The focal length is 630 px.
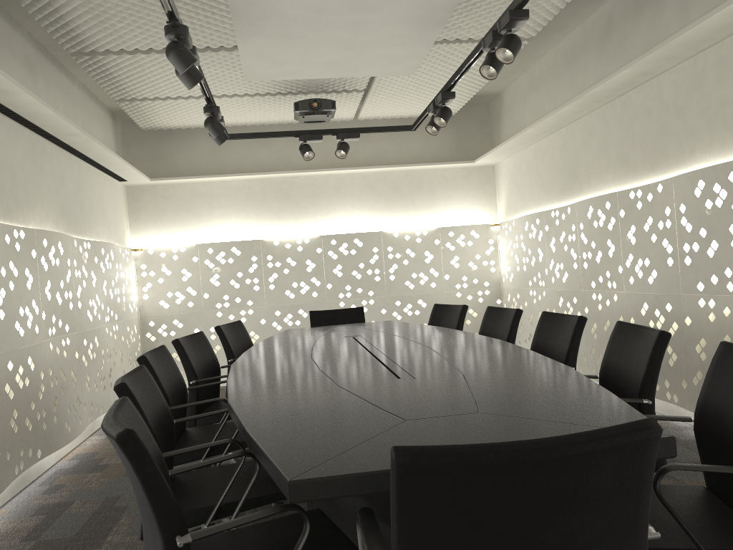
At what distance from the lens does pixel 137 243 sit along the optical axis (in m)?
6.17

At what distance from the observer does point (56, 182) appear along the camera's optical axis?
424 cm

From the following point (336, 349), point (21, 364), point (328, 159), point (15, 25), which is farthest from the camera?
point (328, 159)

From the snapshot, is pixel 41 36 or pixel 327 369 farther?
pixel 41 36

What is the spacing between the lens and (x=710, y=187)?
319 centimetres

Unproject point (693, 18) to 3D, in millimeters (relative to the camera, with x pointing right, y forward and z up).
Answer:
(1725, 3350, 1354)

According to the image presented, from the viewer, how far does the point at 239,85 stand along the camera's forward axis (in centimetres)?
482

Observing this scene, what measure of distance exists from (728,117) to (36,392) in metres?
3.90

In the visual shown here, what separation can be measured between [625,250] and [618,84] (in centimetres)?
103

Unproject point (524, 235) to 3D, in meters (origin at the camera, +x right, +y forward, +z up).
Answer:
(1.42, 5.73, 0.36)

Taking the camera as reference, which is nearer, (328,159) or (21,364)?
(21,364)

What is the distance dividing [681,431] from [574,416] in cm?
252

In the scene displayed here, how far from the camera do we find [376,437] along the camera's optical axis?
1358mm

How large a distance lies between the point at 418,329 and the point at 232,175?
123 inches

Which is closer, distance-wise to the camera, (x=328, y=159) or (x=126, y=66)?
(x=126, y=66)

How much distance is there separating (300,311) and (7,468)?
3.49 metres

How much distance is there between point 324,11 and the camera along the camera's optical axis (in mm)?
2755

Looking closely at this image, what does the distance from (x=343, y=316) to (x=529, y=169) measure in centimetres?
225

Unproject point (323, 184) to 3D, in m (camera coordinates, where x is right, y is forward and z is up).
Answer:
(-0.44, 6.40, 0.91)

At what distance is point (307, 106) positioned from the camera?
16.0 ft

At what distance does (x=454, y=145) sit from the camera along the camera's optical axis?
6.57 meters

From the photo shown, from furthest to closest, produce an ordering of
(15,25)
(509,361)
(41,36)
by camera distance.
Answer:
(41,36) > (15,25) > (509,361)

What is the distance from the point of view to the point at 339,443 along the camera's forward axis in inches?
52.5
